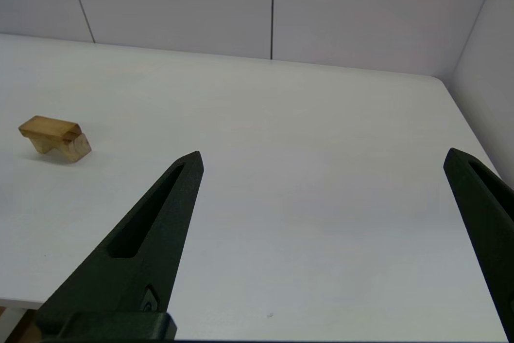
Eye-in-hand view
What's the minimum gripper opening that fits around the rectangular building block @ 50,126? Roughly 4.0 cm
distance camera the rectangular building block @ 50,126 Roughly 37.7 cm
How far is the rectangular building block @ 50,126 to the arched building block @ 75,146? Roughly 3.6 cm
